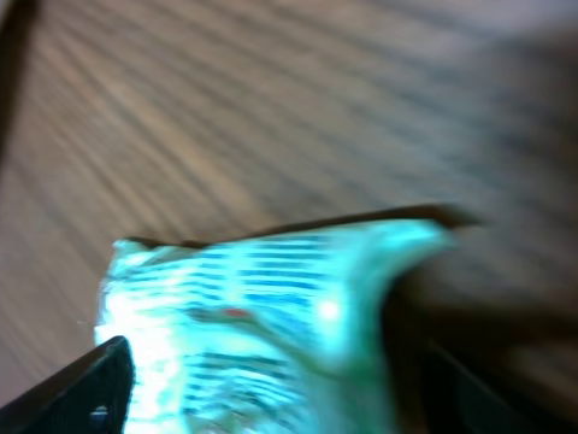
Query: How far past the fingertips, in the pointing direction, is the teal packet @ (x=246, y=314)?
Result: Approximately 1 centimetre
